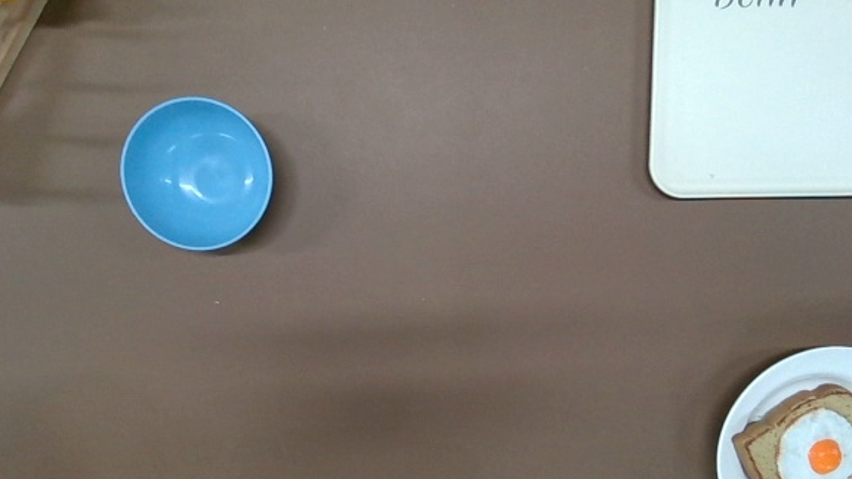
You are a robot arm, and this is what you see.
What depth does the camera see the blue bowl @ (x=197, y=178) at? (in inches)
About 21.3 inches

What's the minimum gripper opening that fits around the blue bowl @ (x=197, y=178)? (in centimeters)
About 12.8 centimeters

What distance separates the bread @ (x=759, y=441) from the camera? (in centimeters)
About 55.4 centimeters

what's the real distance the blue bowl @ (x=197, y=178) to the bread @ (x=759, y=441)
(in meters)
About 0.598 meters

